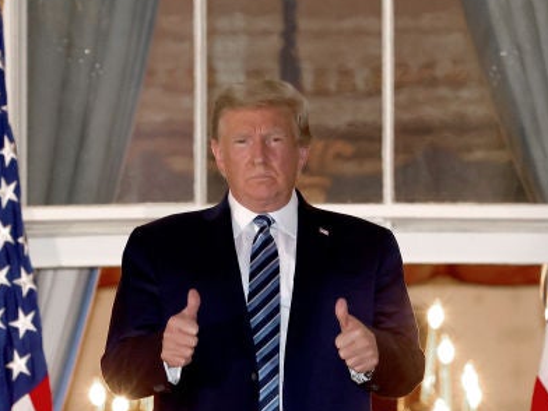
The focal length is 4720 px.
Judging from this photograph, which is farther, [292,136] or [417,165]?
[417,165]

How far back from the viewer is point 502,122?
52.8ft

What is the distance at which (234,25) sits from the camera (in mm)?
16237

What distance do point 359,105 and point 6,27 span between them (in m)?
1.26

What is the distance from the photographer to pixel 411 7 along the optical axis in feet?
53.4

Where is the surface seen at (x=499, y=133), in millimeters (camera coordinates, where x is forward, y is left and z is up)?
(16108, -771, 246)

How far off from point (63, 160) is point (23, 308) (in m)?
1.40

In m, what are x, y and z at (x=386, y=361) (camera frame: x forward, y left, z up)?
(11.40, -0.27, -0.38)

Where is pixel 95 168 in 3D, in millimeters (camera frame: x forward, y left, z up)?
(16002, 605, 126)

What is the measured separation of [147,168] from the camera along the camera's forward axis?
1603 centimetres

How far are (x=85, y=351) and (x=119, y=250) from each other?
10.1 m

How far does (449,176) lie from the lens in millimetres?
16014

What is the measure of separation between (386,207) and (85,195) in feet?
3.38

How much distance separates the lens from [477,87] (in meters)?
16.2

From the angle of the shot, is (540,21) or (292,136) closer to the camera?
(292,136)

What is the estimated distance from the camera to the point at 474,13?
16250 millimetres

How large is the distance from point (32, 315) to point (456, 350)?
1134 centimetres

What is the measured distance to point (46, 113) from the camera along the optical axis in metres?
16.1

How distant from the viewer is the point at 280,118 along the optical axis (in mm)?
12056

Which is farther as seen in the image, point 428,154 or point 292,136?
point 428,154

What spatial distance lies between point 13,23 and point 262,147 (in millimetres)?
4199
